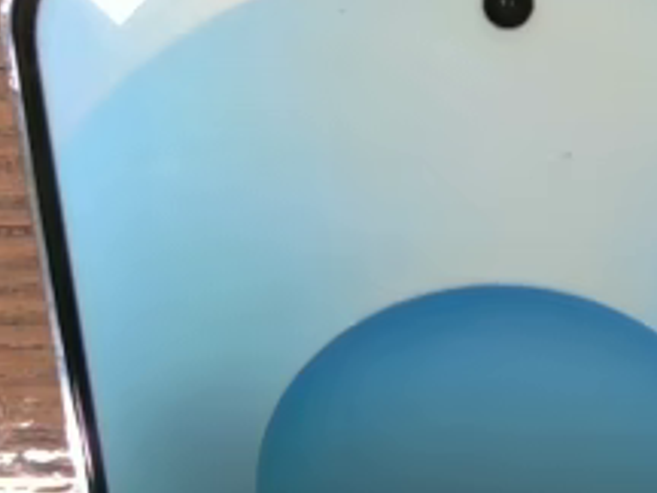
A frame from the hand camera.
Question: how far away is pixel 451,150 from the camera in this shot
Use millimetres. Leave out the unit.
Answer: 66

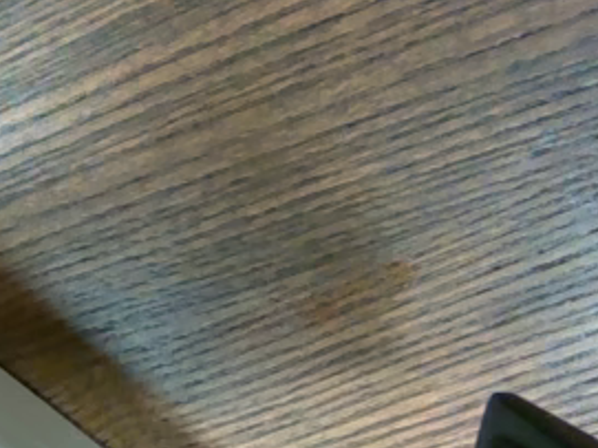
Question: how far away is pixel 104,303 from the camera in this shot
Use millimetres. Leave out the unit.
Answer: 115

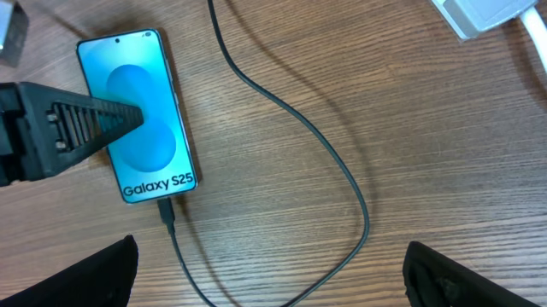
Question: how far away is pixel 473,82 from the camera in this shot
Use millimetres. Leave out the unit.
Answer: 194

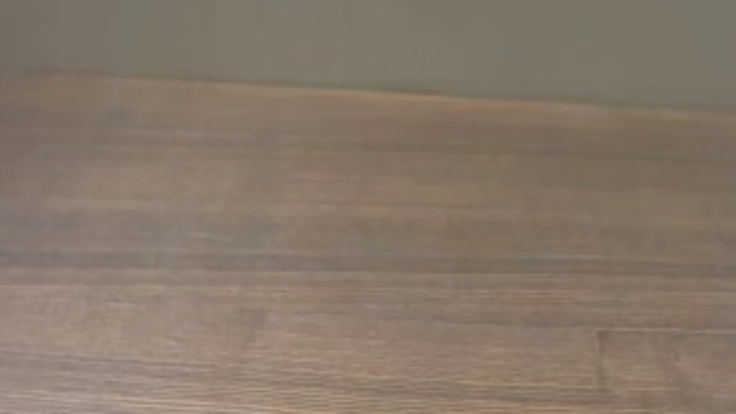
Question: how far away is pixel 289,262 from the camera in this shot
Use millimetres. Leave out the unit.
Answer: 428

